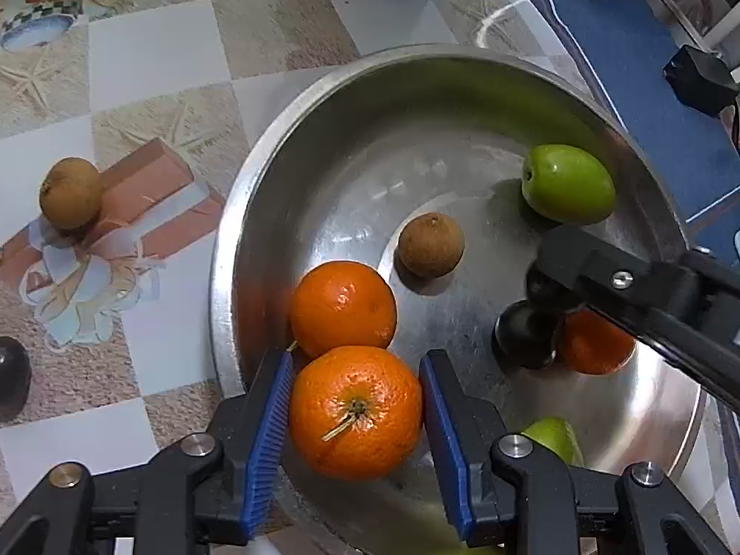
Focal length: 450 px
**Question:** Is the small brown fruit at (430,245) too wide for a 10 mm grip?
**Answer:** yes

**Question:** From the steel bowl at (409,130) to the small brown fruit at (430,245): what is the 3D move in camera-relative left/right, up/down and forward/back? I need it in millimetres. No need to be exact. Use signs: + is left and down and forward.
**Answer:** -3, 51, -34

